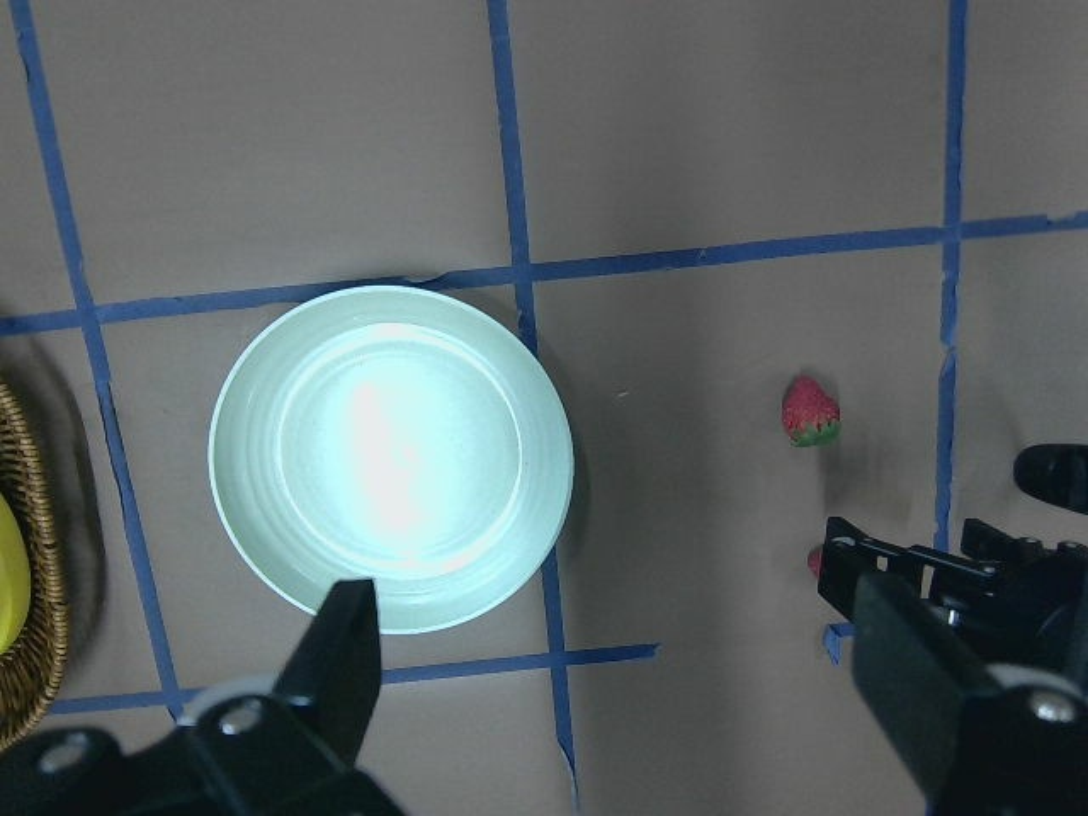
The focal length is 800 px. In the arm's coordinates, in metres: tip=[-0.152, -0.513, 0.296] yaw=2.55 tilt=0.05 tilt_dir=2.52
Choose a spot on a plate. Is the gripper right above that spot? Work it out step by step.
Plate: at (391, 434)
Spot straight below the gripper: (562, 365)
Offset right in the picture ≈ -0.097 m
Offset up in the picture ≈ -0.038 m
Picture right, in the arm's axes = (cos(yaw), sin(yaw)) = (cos(2.55), sin(2.55)) = (-0.830, 0.558)
Picture up, in the arm's axes = (-sin(yaw), cos(yaw)) = (-0.558, -0.830)
Move = offset right · picture right + offset up · picture up = -0.097 · (-0.830, 0.558) + (-0.038) · (-0.558, -0.830) = (0.102, -0.023) m
New position = tip + move = (-0.152, -0.513) + (0.102, -0.023) = (-0.050, -0.536) m
Length of the move = √(0.102² + (-0.023)²) = 0.105 m
Lined up (within 0.02 m)? 0.105 ≥ 0.02, so no
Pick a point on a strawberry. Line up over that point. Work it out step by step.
Strawberry: at (810, 412)
Spot straight below the gripper: (562, 365)
Offset right in the picture ≈ 0.135 m
Offset up in the picture ≈ -0.026 m
Picture right, in the arm's axes = (cos(yaw), sin(yaw)) = (cos(2.55), sin(2.55)) = (-0.830, 0.558)
Picture up, in the arm's axes = (-sin(yaw), cos(yaw)) = (-0.558, -0.830)
Move = offset right · picture right + offset up · picture up = 0.135 · (-0.830, 0.558) + (-0.026) · (-0.558, -0.830) = (-0.098, 0.097) m
New position = tip + move = (-0.152, -0.513) + (-0.098, 0.097) = (-0.250, -0.416) m
Length of the move = √((-0.098)² + 0.097²) = 0.138 m
Already lined up (within 0.02 m)? 0.138 ≥ 0.02, so no
